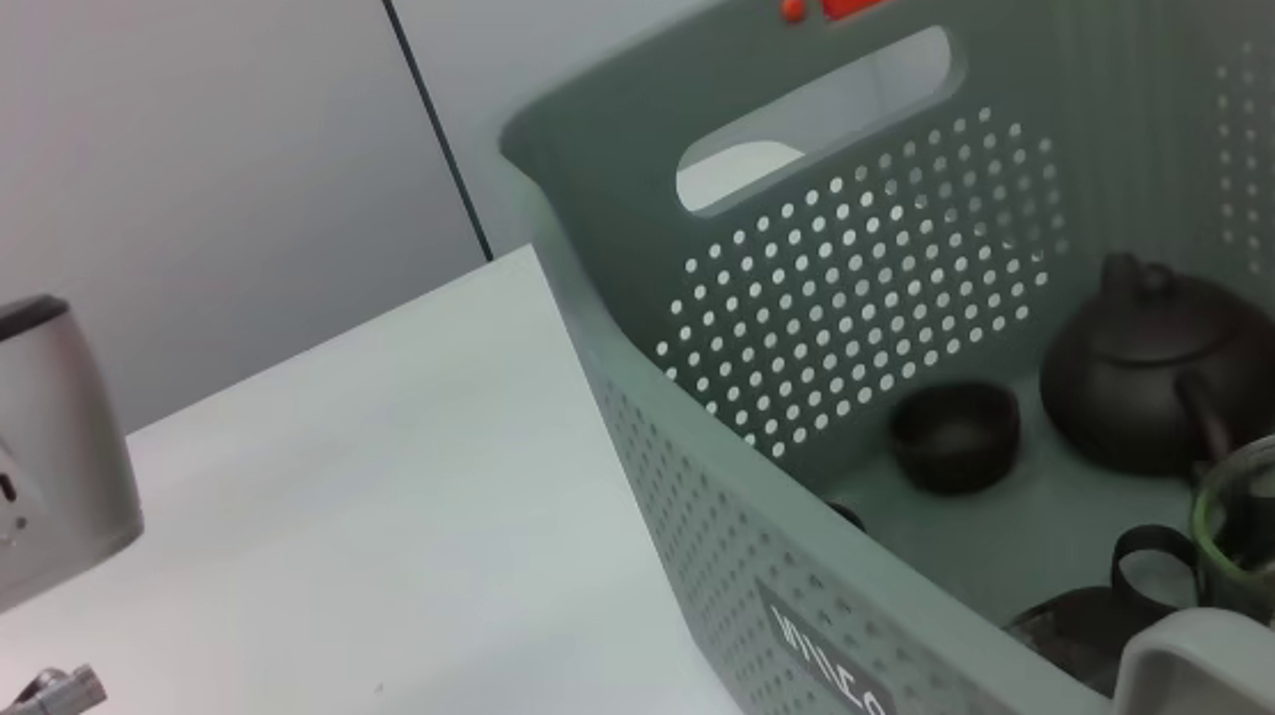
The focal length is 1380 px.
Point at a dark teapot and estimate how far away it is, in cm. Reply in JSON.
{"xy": [1168, 374], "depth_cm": 46.2}
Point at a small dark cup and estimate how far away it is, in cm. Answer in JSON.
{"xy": [955, 434], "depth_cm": 50.5}
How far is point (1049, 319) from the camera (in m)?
0.527
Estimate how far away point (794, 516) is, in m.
0.271
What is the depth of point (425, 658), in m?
0.511
